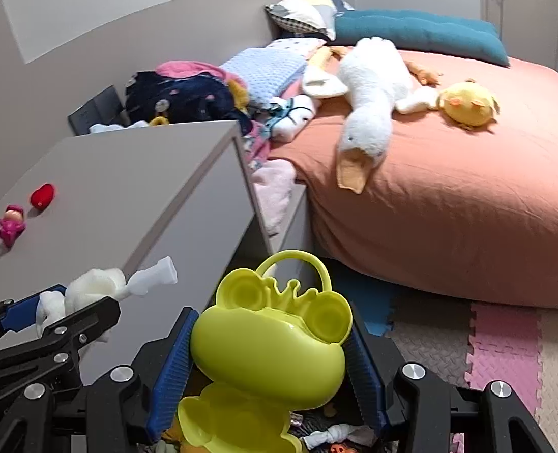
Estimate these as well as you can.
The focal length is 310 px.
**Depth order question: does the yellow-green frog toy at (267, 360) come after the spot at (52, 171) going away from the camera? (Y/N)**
N

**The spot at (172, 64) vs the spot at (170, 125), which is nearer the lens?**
The spot at (170, 125)

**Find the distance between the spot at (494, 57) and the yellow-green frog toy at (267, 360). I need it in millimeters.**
Around 2025 mm

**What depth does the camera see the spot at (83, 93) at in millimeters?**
Around 639 mm

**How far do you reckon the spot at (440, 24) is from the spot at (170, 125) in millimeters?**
Around 1813 mm

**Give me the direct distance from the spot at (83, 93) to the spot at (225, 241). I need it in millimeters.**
Around 587 mm

